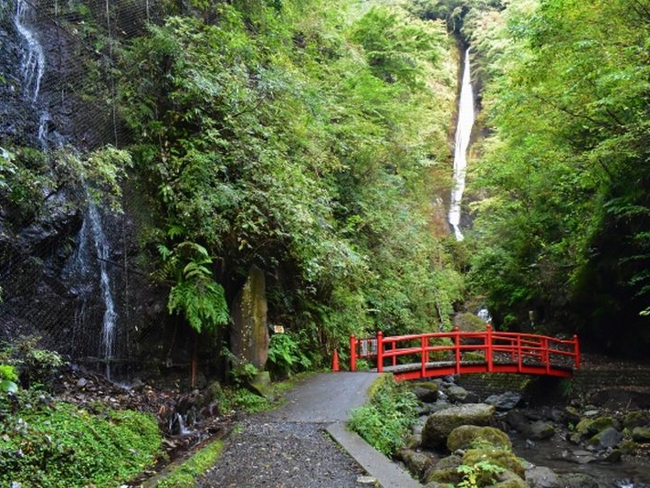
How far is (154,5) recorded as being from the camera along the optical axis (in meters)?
10.3

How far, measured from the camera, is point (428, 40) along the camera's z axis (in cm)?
2023

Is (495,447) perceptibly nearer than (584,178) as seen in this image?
Yes

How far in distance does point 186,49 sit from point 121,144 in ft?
6.74

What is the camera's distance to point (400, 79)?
64.1ft

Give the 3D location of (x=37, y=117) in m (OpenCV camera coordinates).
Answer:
(-4.25, -1.87, 7.65)

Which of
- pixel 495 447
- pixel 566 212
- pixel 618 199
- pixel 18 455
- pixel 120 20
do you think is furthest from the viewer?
pixel 566 212

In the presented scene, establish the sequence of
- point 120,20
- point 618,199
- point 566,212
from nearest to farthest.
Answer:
point 120,20 < point 618,199 < point 566,212

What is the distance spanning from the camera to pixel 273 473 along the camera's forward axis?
539 cm

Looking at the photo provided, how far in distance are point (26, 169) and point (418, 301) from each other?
46.0ft

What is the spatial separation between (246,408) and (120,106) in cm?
556

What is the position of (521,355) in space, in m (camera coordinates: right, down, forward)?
(5.82, 3.28, 14.85)

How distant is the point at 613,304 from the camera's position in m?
14.4

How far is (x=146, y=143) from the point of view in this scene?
29.6ft

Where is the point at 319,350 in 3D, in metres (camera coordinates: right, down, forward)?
(-0.14, 2.59, 12.38)

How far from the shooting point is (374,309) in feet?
50.1

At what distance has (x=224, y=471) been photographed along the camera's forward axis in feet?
17.9

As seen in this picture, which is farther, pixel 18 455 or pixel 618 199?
pixel 618 199

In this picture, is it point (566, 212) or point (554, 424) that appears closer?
point (554, 424)

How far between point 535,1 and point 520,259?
10.6 m

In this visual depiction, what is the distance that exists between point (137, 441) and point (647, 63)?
10.9 m

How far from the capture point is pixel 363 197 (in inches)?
595

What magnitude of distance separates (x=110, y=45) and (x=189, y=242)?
166 inches
